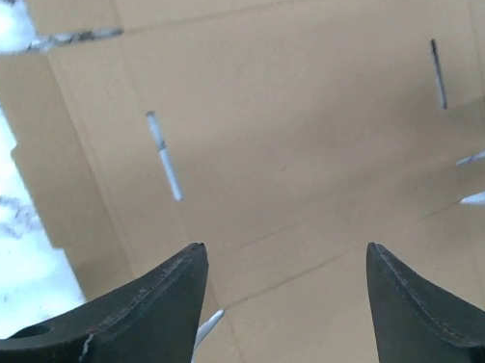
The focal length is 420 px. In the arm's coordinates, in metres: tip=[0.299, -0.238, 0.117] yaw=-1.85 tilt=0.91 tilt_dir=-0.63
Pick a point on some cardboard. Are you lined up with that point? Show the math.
Cardboard: at (272, 57)
Where the gripper would land if lowered straight down: (219, 226)
Offset right in the picture ~ 0.032 m
Offset up in the picture ~ 0.101 m
Picture right, in the arm's axes = (cos(yaw), sin(yaw)) = (cos(-1.85), sin(-1.85)) = (-0.276, -0.961)
Picture up, in the arm's axes = (-sin(yaw), cos(yaw)) = (0.961, -0.276)
Move = offset right * picture right + offset up * picture up = 0.032 * (-0.276, -0.961) + 0.101 * (0.961, -0.276) = (0.088, -0.059) m
Goal = tip + move = (0.299, -0.238) + (0.088, -0.059) = (0.387, -0.297) m
Distance to move = sqrt(0.088**2 + (-0.059)**2) = 0.106 m
Lined up (within 0.02 m)? 0.106 >= 0.02, so no
